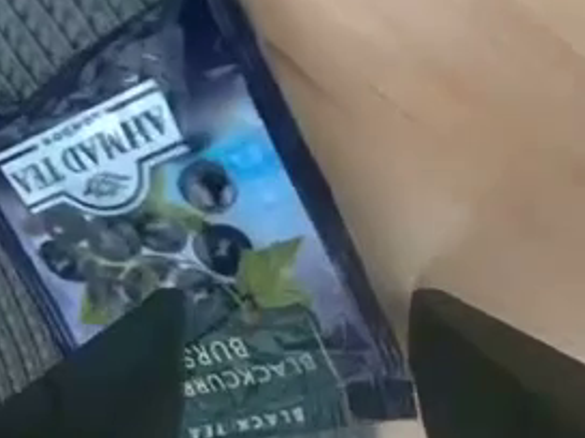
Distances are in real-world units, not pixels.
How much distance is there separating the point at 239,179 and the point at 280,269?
0.016 m

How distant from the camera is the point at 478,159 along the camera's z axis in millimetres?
103

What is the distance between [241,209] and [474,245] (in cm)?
3.6

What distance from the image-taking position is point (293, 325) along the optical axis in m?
0.111

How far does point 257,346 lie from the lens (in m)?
0.114

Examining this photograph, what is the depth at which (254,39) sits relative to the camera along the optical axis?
0.100 m

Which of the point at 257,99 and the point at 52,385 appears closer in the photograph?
the point at 52,385

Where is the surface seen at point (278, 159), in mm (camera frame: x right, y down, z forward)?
(-2, -9, 101)

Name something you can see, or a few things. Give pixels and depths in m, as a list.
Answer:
- blue tea sachet (164, 217): 0.108 m

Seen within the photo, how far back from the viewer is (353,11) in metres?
0.101

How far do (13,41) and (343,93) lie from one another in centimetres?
5.5

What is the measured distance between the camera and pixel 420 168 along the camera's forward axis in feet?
0.348

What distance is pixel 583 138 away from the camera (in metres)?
0.098

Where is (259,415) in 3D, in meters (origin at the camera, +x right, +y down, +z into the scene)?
(-0.006, 0.034, 0.120)

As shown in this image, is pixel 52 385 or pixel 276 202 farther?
pixel 276 202

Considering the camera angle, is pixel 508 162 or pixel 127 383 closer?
pixel 127 383

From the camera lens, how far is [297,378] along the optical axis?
11.5 centimetres

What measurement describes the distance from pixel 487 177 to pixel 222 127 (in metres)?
0.039
